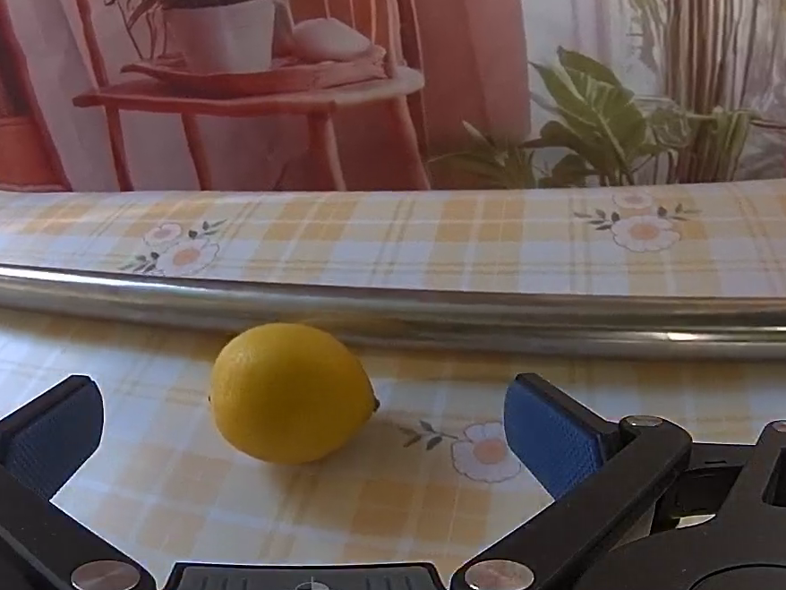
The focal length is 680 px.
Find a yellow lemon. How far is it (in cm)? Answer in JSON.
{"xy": [291, 392], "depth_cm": 24.0}
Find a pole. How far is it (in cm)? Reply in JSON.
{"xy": [515, 312], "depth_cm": 27.2}
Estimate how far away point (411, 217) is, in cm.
40.5
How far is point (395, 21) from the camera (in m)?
0.667
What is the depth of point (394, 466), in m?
0.251
